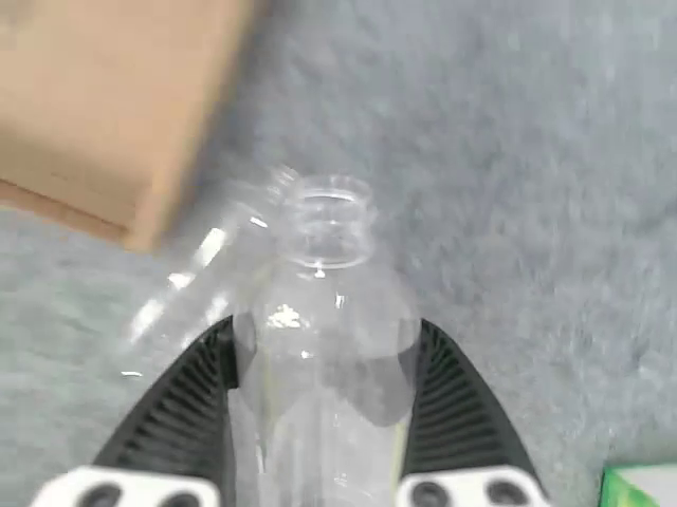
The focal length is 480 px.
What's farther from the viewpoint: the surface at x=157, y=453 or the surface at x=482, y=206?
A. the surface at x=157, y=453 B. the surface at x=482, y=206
B
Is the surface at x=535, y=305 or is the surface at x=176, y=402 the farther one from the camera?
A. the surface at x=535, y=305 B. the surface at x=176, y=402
A
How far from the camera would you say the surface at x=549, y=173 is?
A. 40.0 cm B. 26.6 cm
B
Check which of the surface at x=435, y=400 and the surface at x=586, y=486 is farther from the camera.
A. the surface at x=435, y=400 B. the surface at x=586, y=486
B
